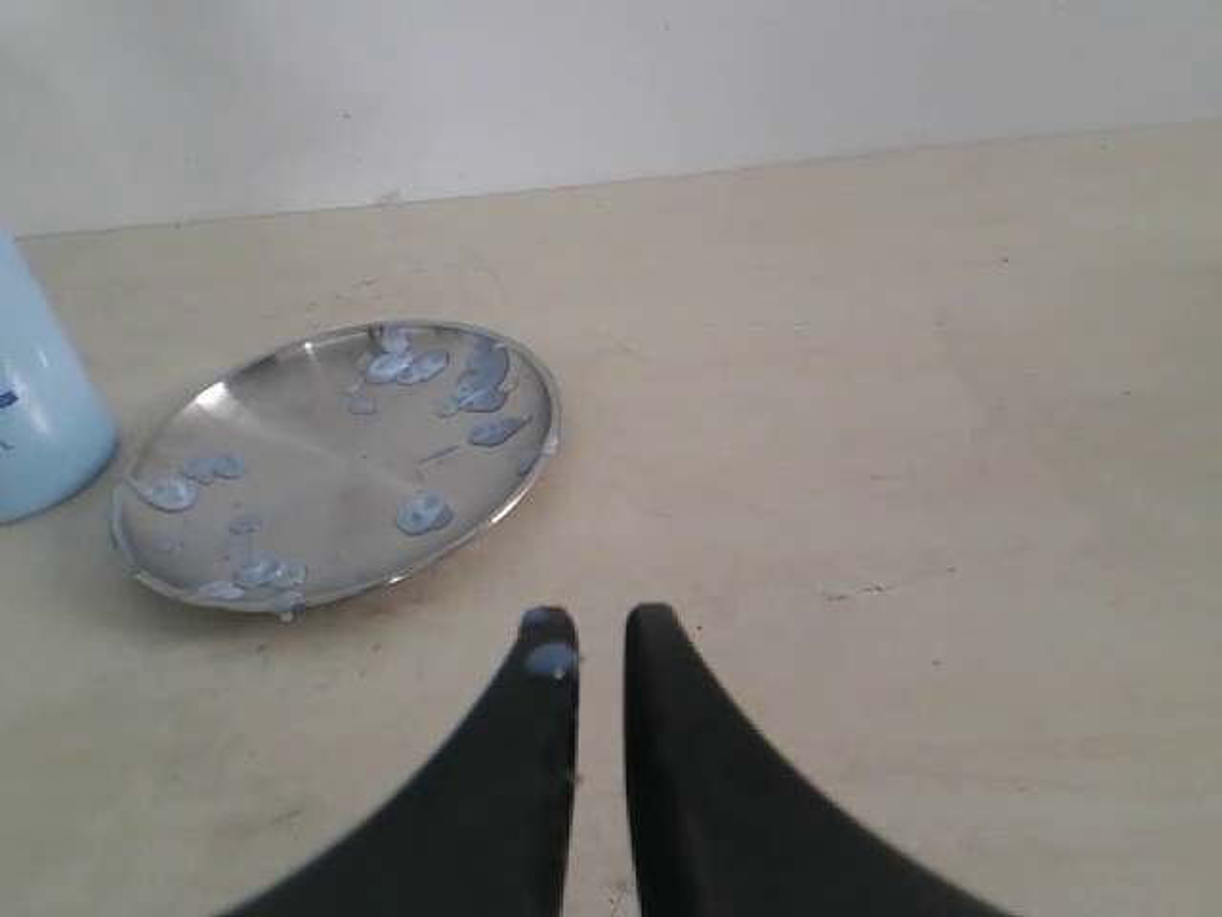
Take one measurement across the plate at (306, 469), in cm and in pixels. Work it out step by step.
Physical size ~ 18.6 cm
Edge pixels: (112, 537), (558, 394)
Size in the image = sqrt((558 - 112)**2 + (537 - 394)**2) = 468 px
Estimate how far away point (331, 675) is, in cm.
32.3
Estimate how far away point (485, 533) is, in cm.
37.2
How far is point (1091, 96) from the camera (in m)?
0.603
